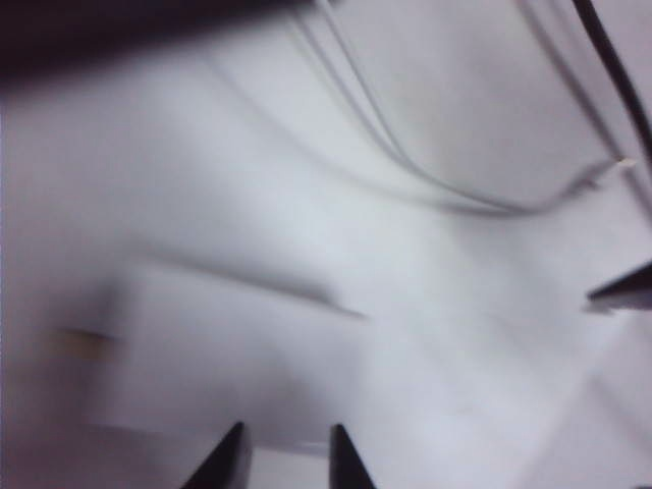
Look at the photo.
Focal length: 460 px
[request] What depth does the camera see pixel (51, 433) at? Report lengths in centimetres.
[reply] ~13.1 cm
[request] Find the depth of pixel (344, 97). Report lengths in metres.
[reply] ~0.172 m
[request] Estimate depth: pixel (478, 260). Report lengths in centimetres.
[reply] ~18.2 cm
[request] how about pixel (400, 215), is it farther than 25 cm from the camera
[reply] no
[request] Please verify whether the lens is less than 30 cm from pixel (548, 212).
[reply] yes
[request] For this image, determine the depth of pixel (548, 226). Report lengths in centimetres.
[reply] ~19.6 cm
